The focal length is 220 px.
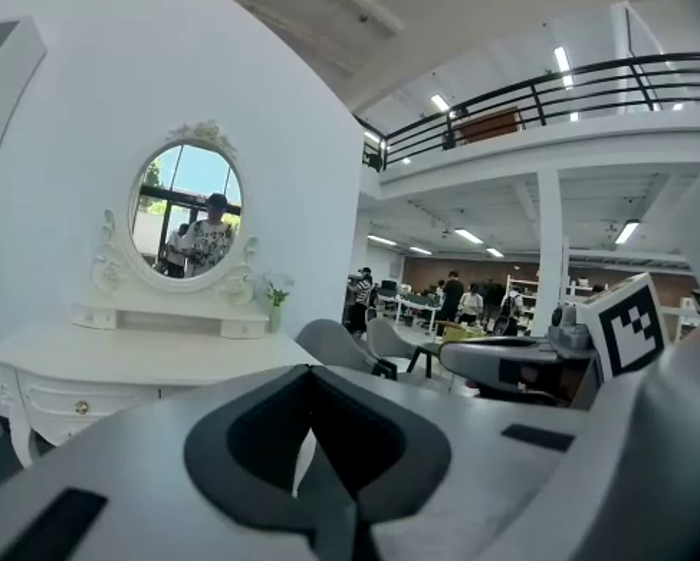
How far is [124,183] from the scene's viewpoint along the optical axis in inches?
19.02

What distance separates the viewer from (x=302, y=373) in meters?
0.099

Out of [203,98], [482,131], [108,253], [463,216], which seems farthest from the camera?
[463,216]

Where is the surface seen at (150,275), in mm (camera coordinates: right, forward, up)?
(-736, 606, 3)

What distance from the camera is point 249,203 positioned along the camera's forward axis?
817mm

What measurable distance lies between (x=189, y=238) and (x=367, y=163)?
11.858 ft

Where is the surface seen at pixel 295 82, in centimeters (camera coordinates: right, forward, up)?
(-25.8, 88.9, 108.2)

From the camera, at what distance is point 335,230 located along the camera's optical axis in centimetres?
121.6

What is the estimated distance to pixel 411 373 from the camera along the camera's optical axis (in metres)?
1.556

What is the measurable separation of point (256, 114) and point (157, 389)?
3.712 ft

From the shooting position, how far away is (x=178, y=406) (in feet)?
0.187

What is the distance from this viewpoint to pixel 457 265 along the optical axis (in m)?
6.182

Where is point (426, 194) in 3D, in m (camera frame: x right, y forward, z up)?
(1.303, 3.455, 1.397)

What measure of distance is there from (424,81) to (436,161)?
293.1cm

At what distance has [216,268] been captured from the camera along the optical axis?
771mm

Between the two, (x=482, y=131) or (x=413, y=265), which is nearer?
(x=482, y=131)

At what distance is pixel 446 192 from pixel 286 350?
342.0 cm

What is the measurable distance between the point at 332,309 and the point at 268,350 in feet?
1.915

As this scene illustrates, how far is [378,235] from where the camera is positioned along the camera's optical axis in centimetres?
503.7

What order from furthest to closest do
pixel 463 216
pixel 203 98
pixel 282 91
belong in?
pixel 463 216, pixel 282 91, pixel 203 98

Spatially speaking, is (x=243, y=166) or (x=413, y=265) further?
(x=413, y=265)

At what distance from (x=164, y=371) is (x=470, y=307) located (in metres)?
4.974
